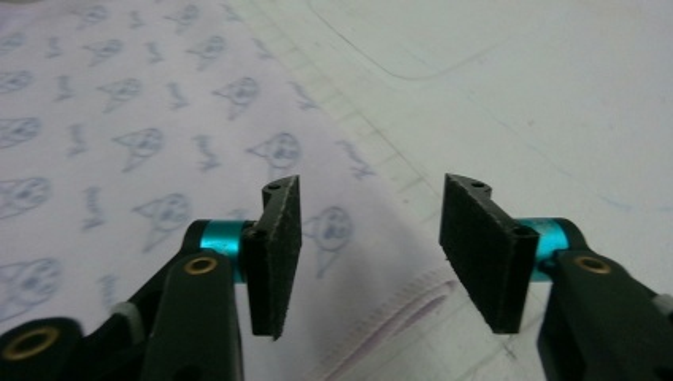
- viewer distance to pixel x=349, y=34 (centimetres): 24.3
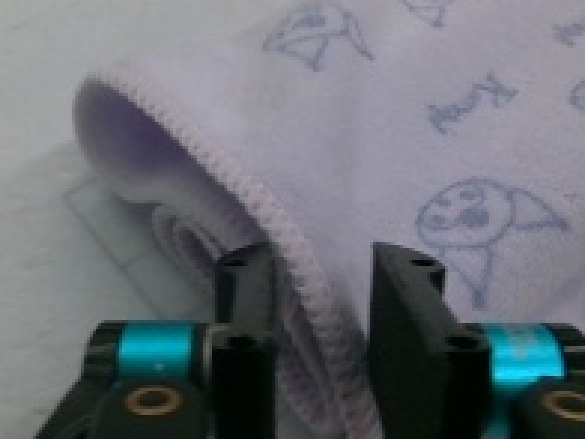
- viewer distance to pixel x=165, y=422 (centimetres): 6.4
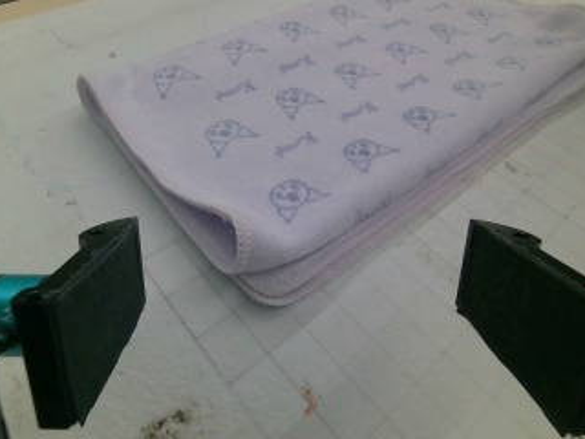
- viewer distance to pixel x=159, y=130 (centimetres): 21.5
